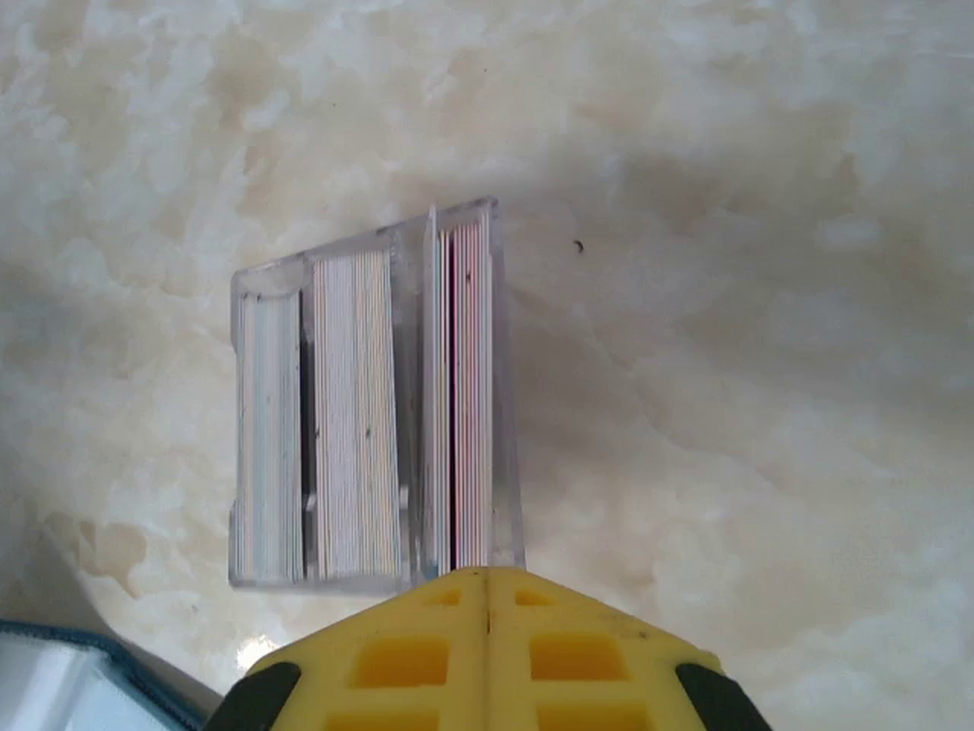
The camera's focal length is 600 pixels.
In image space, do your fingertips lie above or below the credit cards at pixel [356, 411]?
below
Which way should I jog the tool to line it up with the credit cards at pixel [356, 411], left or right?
left
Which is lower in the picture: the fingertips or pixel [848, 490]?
the fingertips
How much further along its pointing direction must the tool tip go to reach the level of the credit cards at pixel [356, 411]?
2.7 inches
